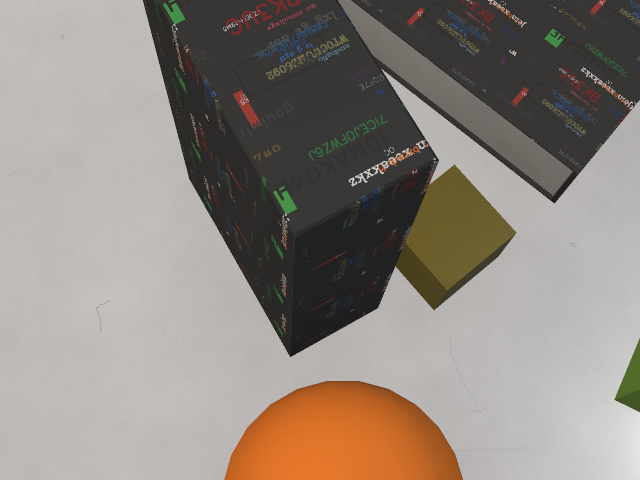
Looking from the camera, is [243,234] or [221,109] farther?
[243,234]

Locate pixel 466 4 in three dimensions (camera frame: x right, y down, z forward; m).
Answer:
(0.057, -0.092, 0.408)

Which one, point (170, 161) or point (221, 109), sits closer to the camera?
point (221, 109)

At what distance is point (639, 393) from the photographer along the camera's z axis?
37.9 centimetres

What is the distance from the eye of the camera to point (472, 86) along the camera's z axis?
39.8 cm

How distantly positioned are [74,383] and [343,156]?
0.639ft

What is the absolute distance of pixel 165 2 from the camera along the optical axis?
257 millimetres

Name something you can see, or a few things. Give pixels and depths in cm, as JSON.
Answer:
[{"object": "block", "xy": [451, 238], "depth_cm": 38.3}]

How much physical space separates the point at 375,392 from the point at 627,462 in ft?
0.38

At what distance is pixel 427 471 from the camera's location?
1.070 feet

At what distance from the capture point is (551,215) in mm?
423

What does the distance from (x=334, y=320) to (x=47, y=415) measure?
0.12m

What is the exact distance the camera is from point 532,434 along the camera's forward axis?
39.8 centimetres

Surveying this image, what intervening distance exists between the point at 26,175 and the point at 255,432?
6.05 inches

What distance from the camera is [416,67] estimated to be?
419mm

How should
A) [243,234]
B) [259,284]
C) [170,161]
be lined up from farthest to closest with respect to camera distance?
1. [170,161]
2. [259,284]
3. [243,234]

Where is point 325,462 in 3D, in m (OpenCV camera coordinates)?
(0.002, 0.068, 0.320)

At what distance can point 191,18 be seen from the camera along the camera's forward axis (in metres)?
0.26
